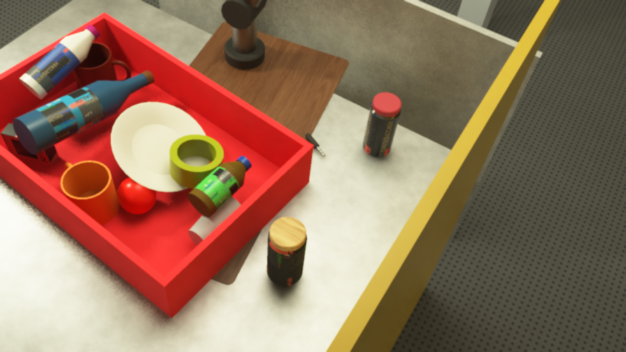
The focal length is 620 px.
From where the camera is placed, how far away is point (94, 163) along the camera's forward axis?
118.5 centimetres

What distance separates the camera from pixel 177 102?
1421 mm

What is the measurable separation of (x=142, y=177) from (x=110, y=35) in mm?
427

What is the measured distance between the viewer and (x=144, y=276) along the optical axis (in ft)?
3.446

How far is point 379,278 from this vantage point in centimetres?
66.3

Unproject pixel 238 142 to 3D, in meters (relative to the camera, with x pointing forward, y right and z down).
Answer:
(1.363, -0.163, -0.074)

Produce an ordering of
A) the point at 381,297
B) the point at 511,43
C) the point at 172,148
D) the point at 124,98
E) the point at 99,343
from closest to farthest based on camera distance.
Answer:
the point at 381,297, the point at 99,343, the point at 172,148, the point at 124,98, the point at 511,43

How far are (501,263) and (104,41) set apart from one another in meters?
1.315

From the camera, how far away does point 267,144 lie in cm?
130.1

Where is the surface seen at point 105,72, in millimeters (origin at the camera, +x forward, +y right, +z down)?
(1351, -451, -225)

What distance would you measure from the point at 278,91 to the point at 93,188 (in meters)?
0.478

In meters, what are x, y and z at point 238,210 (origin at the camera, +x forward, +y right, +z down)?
(1.113, -0.133, 0.062)

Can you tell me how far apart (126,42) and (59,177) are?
0.348 meters

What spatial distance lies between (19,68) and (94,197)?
14.39 inches

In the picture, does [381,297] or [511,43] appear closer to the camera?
[381,297]

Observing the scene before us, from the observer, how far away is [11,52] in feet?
4.864

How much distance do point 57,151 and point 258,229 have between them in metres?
0.467

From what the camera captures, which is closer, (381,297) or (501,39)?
(381,297)

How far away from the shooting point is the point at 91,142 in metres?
1.331

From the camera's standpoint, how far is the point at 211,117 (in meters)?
1.378

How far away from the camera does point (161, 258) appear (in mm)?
1174

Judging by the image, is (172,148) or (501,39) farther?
(501,39)

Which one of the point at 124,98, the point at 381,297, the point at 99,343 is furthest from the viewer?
the point at 124,98
